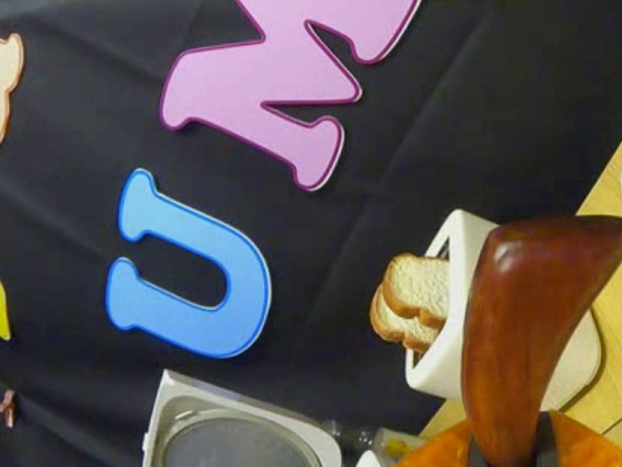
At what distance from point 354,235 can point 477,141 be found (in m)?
0.238

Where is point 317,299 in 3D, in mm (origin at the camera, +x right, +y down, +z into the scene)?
(7, 119, 777)

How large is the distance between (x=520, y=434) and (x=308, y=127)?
0.612 meters

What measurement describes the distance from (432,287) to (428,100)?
0.329 meters

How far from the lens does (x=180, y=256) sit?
79.9cm

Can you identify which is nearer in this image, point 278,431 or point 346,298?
point 278,431

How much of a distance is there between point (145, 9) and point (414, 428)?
94.5cm

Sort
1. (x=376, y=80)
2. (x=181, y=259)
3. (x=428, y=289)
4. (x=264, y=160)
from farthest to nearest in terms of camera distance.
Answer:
(x=181, y=259) → (x=264, y=160) → (x=376, y=80) → (x=428, y=289)

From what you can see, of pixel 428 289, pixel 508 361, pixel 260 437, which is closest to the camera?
pixel 508 361

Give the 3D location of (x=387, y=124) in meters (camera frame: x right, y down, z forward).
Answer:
(0.099, -0.167, 0.641)

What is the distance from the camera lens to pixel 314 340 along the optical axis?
31.96 inches

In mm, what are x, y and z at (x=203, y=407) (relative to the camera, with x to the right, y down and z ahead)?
(-137, 211, 501)

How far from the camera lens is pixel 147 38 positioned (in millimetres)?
673

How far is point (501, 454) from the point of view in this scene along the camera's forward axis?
0.341 feet

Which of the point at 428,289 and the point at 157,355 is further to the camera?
the point at 157,355

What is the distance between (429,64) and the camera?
1.946 feet

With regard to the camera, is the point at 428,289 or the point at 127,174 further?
the point at 127,174

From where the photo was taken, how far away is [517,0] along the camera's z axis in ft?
1.730

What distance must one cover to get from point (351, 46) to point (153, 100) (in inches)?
12.79

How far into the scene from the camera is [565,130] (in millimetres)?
581

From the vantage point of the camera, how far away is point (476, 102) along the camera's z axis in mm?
598

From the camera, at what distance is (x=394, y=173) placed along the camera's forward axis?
0.666m
